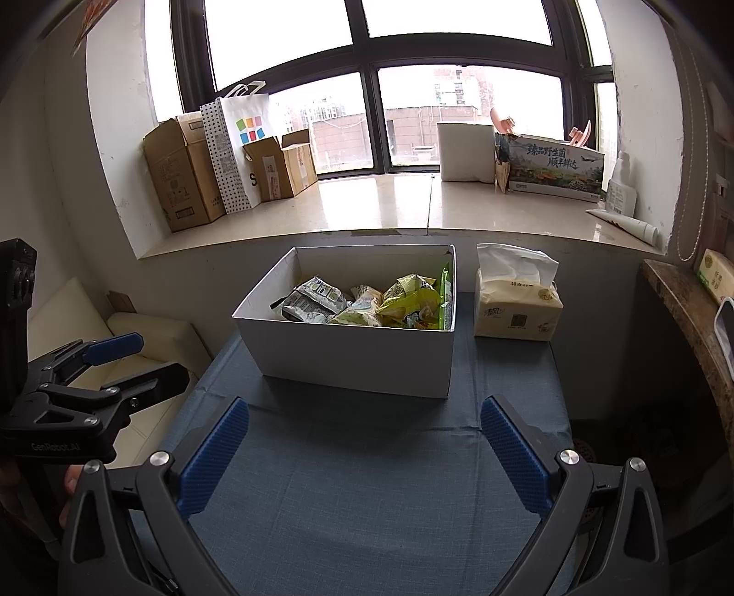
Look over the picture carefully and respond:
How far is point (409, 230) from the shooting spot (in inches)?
18.86

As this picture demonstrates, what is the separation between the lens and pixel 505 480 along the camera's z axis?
0.25m

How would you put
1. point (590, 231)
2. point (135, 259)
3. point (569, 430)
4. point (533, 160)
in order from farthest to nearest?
point (135, 259) → point (533, 160) → point (590, 231) → point (569, 430)

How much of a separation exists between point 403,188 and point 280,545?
80.3 centimetres

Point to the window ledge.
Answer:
[413,206]

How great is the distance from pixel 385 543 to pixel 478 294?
1.175ft

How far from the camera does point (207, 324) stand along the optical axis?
0.81 meters

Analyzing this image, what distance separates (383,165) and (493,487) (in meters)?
0.98

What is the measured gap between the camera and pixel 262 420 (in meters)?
0.36

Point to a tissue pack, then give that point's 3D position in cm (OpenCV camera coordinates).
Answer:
[519, 311], at (23.0, -0.9, 36.8)

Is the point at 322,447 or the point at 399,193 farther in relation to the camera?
the point at 399,193

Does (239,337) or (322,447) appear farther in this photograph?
(239,337)

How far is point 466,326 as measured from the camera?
0.45 metres

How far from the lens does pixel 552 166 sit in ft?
1.77

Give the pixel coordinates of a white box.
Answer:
(358, 358)

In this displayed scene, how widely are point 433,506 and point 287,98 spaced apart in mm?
1231

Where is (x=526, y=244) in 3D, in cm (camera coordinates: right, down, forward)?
(29.2, -12.9, 42.7)

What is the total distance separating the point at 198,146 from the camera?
652mm

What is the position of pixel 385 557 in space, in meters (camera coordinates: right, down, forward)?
(0.024, 0.241, 0.206)

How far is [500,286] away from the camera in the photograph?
386mm
